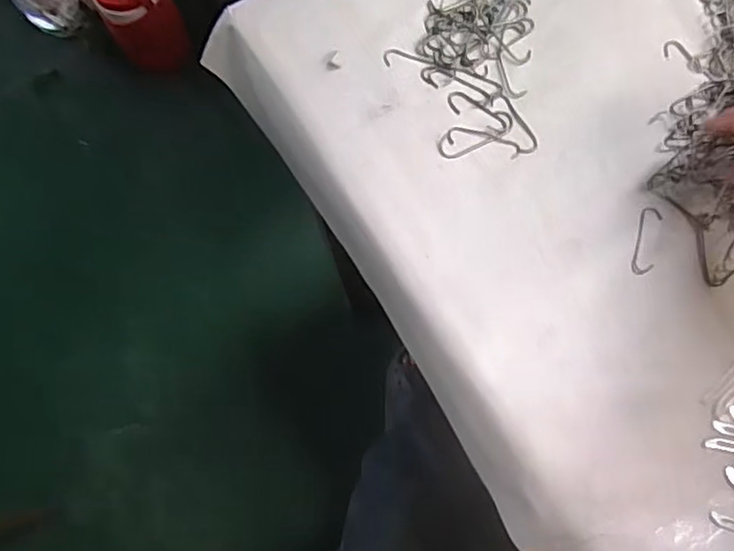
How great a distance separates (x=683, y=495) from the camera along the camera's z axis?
0.33m

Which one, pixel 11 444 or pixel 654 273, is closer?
pixel 654 273

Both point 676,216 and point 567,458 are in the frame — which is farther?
point 676,216

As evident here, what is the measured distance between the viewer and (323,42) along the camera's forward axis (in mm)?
406

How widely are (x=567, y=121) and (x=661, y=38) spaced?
0.283 ft

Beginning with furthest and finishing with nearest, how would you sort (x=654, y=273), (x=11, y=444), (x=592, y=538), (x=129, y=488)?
(x=11, y=444) → (x=129, y=488) → (x=654, y=273) → (x=592, y=538)

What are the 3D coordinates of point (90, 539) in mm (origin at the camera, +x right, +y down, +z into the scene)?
(-514, 495, 1145)

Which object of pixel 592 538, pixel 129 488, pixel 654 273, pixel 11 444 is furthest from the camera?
pixel 11 444

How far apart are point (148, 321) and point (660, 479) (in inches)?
42.40

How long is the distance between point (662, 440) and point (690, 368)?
0.149ft

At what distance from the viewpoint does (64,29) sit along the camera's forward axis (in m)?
1.32

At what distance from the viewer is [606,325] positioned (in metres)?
0.35

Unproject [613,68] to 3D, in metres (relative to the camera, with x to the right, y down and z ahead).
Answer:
(0.158, -0.130, 0.395)

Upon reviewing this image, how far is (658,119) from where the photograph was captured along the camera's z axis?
38.3 cm

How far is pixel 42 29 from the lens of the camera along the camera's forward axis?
1.32 metres

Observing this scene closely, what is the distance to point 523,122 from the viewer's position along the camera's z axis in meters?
0.39

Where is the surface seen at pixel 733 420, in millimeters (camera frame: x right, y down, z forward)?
(210, 83, 335)

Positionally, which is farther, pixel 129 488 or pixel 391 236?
pixel 129 488

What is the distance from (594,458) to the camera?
0.33m

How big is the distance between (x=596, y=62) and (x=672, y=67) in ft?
0.16

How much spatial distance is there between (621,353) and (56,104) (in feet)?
4.43

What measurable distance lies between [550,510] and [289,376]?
3.432 feet

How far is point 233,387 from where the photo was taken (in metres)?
1.29
